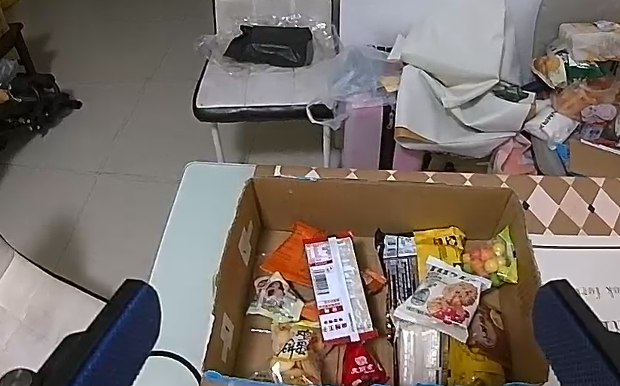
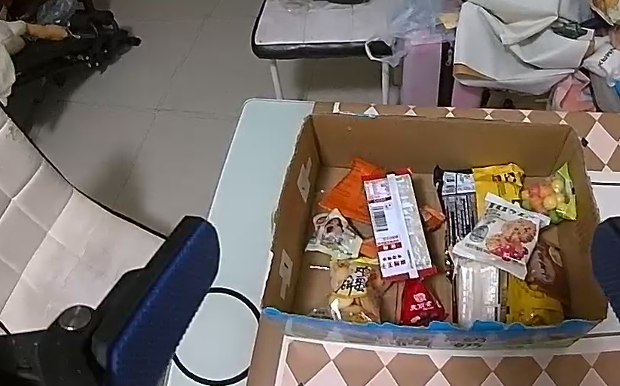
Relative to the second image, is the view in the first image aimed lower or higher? higher
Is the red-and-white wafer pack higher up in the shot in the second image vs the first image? yes
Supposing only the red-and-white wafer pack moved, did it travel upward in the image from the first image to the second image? yes
